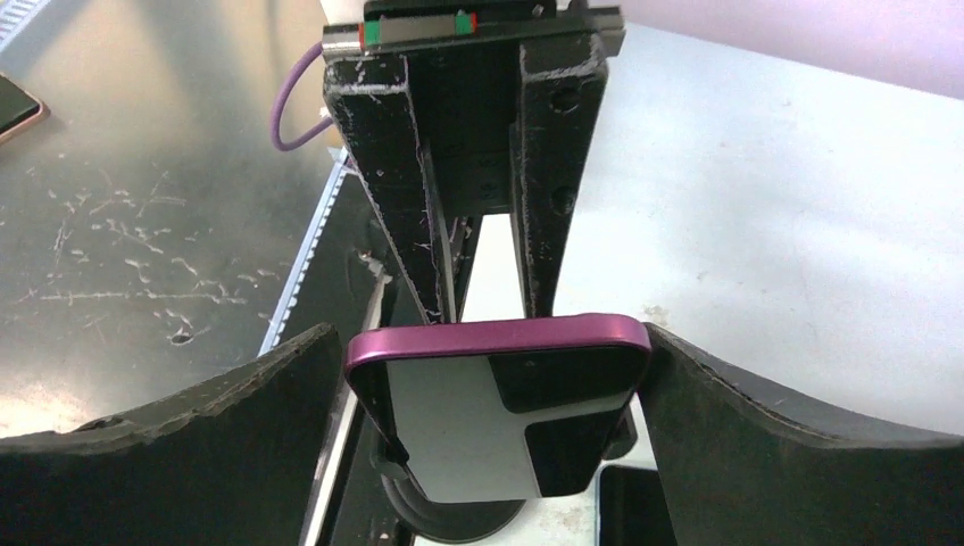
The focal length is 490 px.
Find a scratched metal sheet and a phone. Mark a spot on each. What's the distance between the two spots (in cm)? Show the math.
Scratched metal sheet: pixel (158, 204), depth ~ 40.6 cm
Phone: pixel (493, 398), depth ~ 12.0 cm
Gap in the image plane ~ 29.0 cm
Depth gap = 40.6 - 12.0 = 28.6 cm
Straight-line distance = sqrt(gap in the image plane**2 + depth gap**2) = sqrt(29.0**2 + 28.6**2) = 40.7 cm
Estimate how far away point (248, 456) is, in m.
0.093
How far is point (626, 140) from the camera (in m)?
0.511
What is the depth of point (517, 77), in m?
0.126
